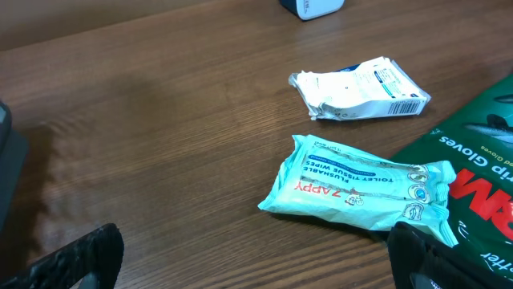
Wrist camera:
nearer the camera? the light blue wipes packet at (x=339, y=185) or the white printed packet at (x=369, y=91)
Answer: Should be the light blue wipes packet.
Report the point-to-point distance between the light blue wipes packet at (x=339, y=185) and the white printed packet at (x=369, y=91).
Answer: I get 13.0 cm.
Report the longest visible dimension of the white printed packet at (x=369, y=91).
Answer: 11.8 cm end to end.
